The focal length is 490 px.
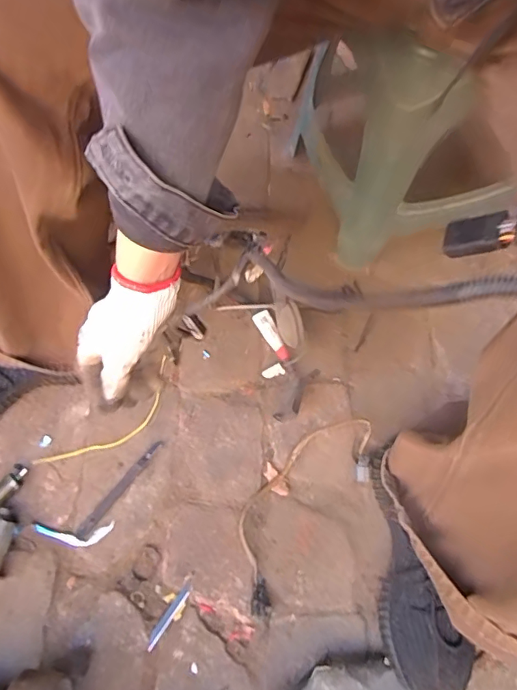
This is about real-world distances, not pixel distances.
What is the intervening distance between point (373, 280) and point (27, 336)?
48.1cm

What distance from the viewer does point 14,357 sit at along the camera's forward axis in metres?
0.560

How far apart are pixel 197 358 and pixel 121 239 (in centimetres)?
31.1

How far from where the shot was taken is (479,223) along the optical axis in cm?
38.0

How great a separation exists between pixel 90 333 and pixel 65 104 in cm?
19.8

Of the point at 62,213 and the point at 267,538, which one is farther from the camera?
the point at 267,538

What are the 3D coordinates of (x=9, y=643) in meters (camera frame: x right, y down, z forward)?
(-0.277, 0.329, 0.563)

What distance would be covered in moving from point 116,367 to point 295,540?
0.318 meters

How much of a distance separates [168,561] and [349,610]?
0.706ft

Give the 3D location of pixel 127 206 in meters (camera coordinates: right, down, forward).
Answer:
(-0.099, -0.105, 0.365)

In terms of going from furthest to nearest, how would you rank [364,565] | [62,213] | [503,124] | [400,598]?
[364,565] → [400,598] → [62,213] → [503,124]

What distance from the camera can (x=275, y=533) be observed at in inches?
24.07

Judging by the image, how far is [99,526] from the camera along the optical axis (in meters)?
0.609

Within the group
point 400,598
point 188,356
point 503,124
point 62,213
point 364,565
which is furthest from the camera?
point 188,356

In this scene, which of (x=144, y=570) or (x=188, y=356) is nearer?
(x=144, y=570)

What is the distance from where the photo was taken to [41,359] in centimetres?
58.2

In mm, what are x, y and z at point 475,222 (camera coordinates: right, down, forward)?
(170, -96, 382)

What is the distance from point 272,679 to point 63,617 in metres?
0.242

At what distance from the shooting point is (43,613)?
57.4 cm

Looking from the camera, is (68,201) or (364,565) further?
(364,565)

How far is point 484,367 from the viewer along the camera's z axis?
1.218 ft

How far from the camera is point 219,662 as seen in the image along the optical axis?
55.9 cm

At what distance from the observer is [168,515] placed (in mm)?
618
